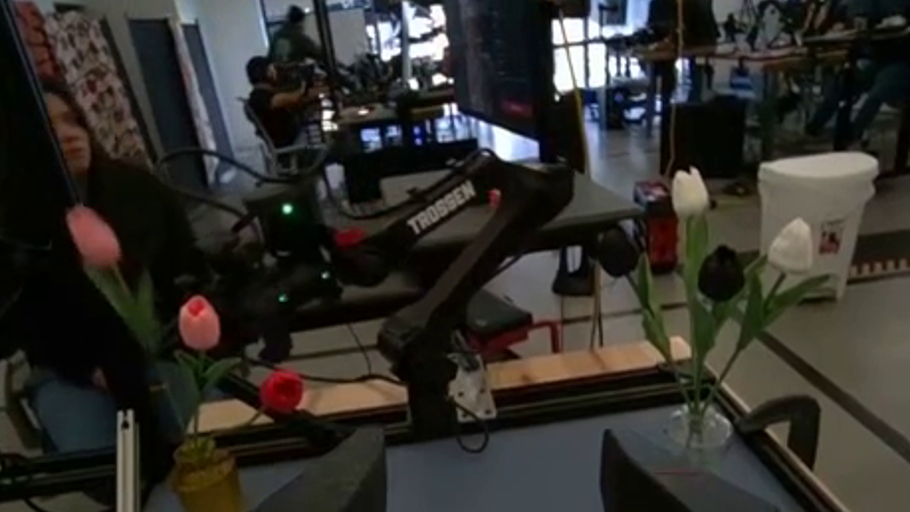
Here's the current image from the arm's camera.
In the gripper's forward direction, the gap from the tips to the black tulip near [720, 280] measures 37.7cm.
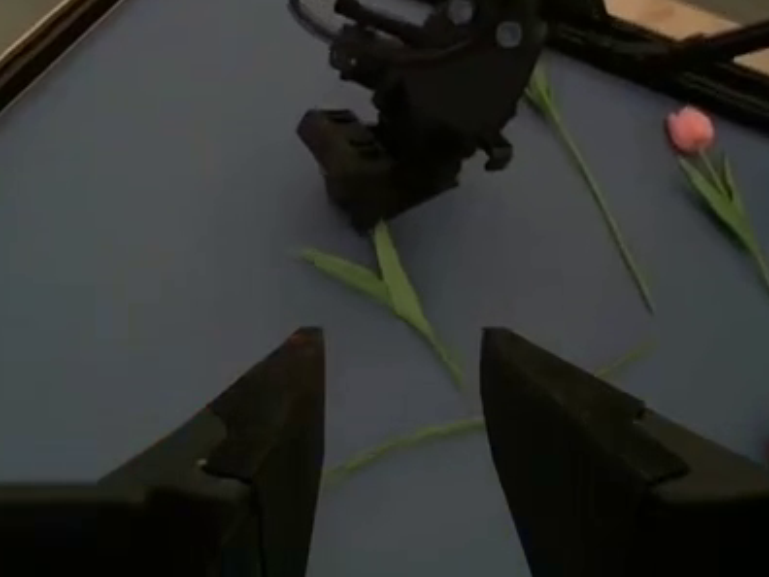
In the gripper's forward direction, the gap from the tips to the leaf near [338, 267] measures 33.2cm.
